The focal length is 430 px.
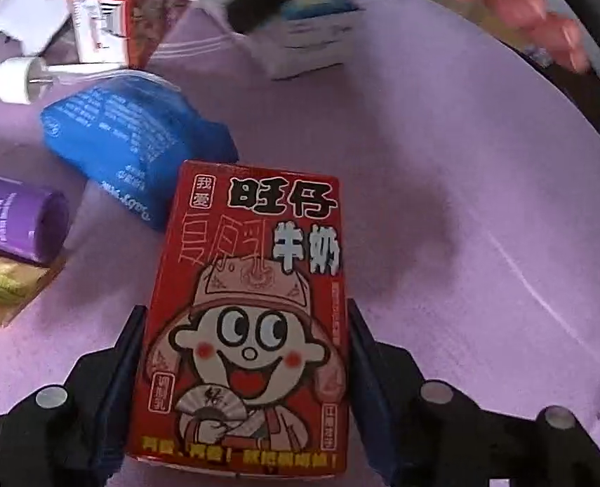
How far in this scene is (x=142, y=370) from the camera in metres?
0.091

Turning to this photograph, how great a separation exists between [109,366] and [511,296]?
0.486 ft

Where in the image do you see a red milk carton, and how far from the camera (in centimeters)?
(248, 321), 10.1 centimeters

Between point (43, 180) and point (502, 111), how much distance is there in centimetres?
23.9

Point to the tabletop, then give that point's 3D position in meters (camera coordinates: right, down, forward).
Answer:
[500,230], at (0.090, -0.004, 0.178)

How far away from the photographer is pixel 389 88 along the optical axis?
0.708ft

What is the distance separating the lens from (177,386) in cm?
9.0

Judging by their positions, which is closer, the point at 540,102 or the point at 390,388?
the point at 390,388

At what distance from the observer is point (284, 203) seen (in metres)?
0.120

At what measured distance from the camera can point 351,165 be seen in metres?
0.180

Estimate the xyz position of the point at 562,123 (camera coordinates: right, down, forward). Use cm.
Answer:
(17.4, -7.2, 23.6)

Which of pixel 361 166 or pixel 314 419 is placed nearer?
pixel 314 419

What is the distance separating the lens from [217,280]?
10.5 cm

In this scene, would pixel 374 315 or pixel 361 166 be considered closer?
pixel 374 315

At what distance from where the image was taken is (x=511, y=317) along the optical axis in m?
0.156

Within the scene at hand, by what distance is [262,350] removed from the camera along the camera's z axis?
0.098 m

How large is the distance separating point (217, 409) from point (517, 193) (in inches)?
6.79

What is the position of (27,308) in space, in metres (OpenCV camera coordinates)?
(-0.086, 0.023, 0.118)

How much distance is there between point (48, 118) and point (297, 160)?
0.333ft
